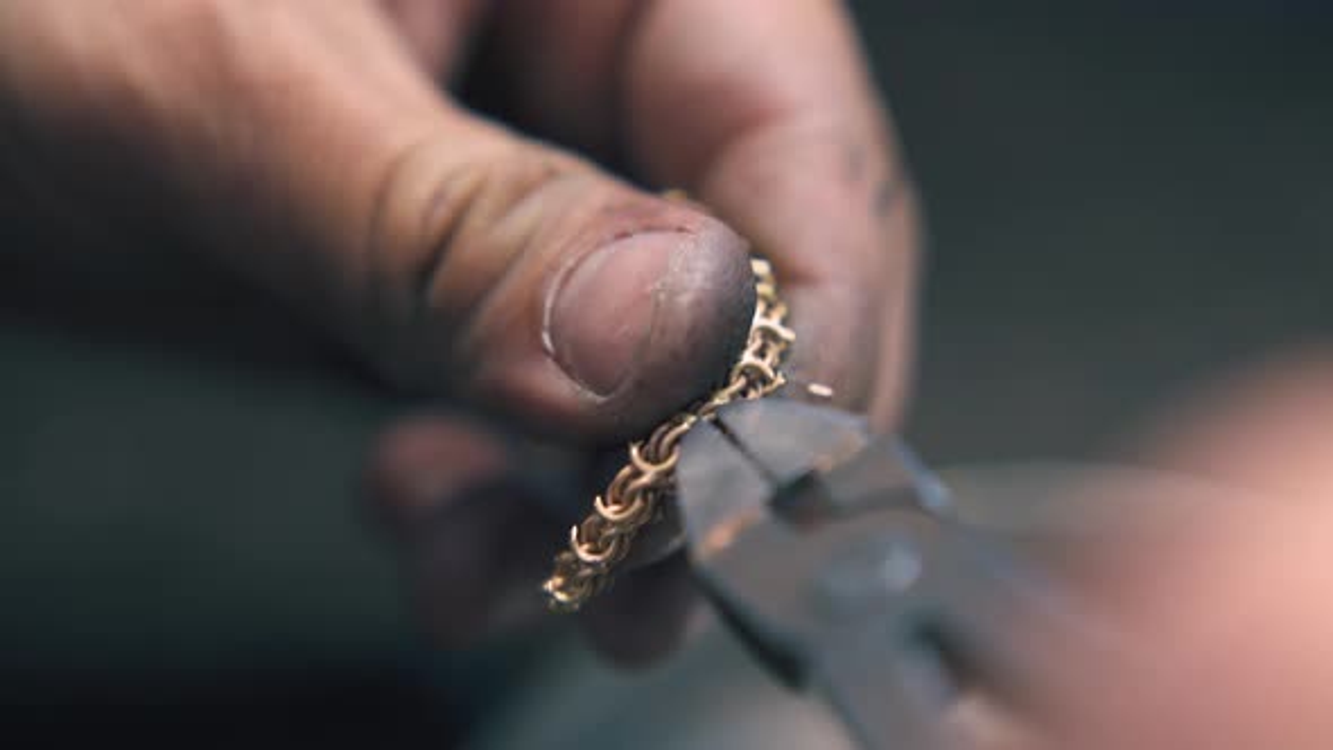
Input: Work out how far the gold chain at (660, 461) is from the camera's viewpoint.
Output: ~16.3 cm
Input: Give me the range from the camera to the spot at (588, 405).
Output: ~16.7 cm
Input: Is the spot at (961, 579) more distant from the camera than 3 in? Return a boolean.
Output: true
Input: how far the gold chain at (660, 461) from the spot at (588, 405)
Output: ~0.9 cm
